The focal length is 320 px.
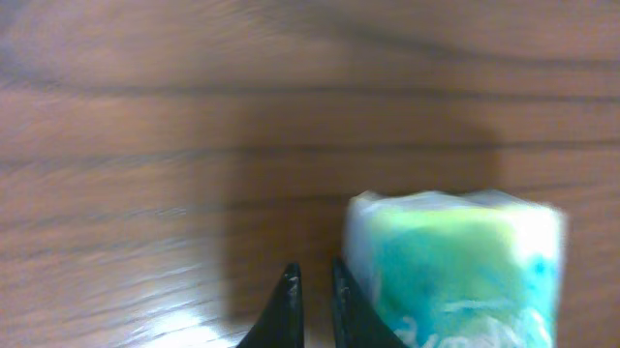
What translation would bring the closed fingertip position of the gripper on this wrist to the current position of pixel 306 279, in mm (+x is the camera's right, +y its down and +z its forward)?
(0, 0, 7)

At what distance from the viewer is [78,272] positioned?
97mm

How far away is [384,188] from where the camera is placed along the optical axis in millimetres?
104

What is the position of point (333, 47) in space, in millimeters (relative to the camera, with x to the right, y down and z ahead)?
(9, -41, 102)

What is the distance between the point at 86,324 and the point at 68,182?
4.5 centimetres

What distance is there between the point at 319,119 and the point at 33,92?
0.291 ft

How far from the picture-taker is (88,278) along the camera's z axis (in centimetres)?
9.7

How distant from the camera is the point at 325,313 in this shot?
10.3 centimetres

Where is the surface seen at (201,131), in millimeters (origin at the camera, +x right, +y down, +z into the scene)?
(-34, -13, 99)

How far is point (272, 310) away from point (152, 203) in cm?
5.6

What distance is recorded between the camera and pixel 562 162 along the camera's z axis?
0.108m

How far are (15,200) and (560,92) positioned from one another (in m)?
0.182

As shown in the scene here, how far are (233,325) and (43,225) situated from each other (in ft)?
0.219

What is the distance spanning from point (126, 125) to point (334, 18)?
75 mm

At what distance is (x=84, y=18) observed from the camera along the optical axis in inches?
3.80

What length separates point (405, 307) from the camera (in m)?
0.096

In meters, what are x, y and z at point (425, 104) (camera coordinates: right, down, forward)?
(0.040, -0.023, 0.105)

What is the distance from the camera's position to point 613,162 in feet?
0.360

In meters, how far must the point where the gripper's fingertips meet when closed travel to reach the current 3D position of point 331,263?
0.011

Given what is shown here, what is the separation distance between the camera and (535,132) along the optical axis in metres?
0.108

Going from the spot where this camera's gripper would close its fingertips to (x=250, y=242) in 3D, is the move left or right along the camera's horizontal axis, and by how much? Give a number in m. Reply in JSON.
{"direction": "left", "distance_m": 0.018}
